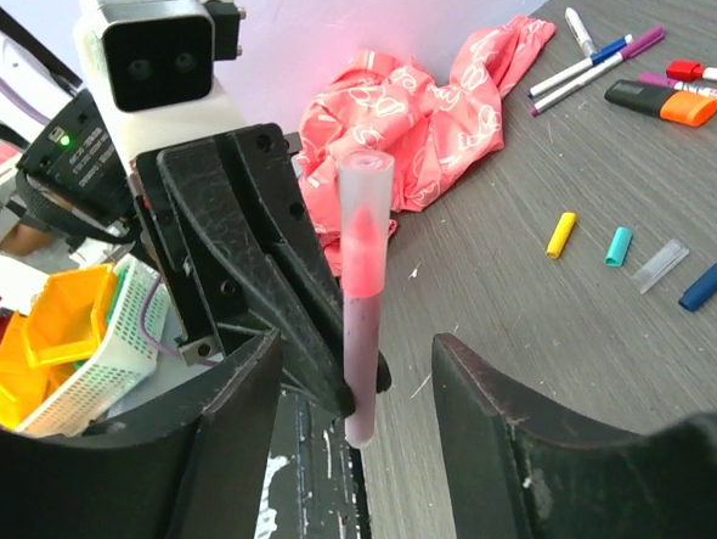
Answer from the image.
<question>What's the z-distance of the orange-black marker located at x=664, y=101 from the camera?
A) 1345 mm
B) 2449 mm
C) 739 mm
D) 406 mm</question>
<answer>D</answer>
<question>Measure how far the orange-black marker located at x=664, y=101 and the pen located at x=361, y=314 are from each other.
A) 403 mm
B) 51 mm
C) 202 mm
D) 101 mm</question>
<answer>A</answer>
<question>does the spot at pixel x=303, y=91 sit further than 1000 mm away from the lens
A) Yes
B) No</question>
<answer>B</answer>
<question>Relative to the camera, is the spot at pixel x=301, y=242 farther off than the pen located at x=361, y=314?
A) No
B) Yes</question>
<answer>B</answer>
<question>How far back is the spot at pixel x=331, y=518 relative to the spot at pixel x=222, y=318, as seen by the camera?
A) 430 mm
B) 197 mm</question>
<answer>B</answer>
